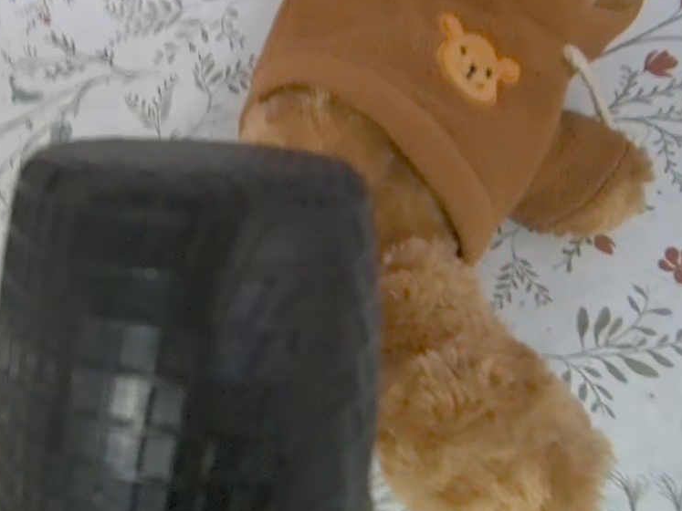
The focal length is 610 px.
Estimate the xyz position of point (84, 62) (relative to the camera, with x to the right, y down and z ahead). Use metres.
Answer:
(-0.165, -0.117, 0.375)

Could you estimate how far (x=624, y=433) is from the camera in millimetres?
306

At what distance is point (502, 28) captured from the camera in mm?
291

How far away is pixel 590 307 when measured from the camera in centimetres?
32.8

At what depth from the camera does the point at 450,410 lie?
211 mm

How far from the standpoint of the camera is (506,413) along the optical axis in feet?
0.683

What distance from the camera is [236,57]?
0.379 metres

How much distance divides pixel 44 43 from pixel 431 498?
34.7 cm

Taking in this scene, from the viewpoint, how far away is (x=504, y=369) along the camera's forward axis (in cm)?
21.4

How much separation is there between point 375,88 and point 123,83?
0.622ft

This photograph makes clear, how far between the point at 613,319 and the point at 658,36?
0.498ft

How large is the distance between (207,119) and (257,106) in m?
0.108

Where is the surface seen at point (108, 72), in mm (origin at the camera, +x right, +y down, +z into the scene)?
(-147, -109, 372)

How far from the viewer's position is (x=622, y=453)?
11.91 inches

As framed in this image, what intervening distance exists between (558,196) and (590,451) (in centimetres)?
13.0

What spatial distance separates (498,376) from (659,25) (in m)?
0.256

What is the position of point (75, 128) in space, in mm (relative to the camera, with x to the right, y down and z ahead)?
(-163, -74, 355)

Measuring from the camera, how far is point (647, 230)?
1.131 ft
